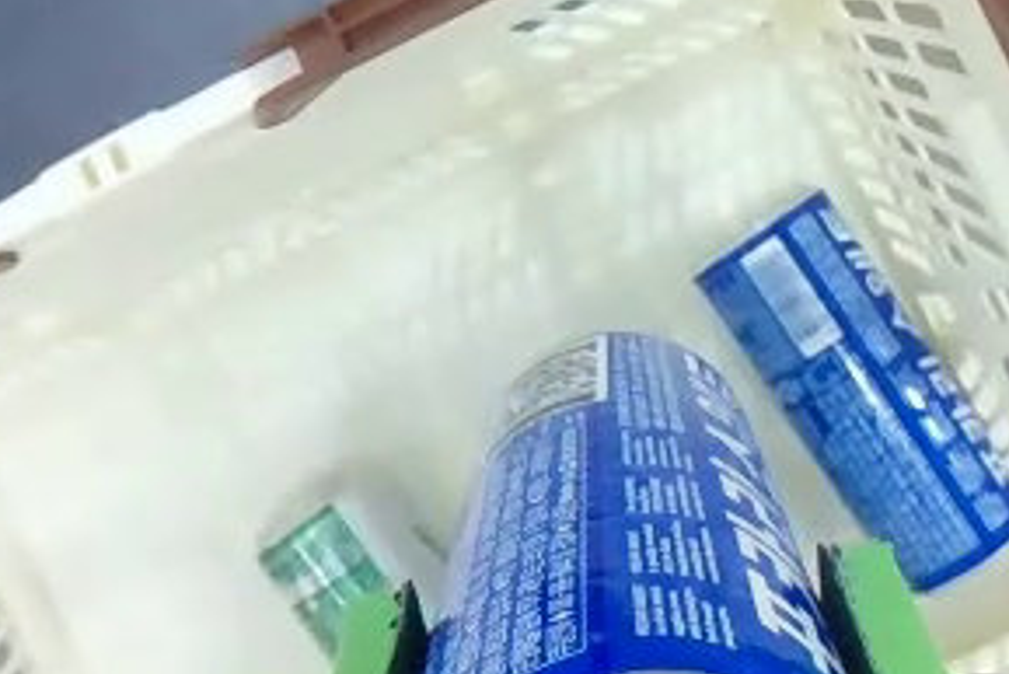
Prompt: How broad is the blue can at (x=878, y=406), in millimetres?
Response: I'd say 51 mm.

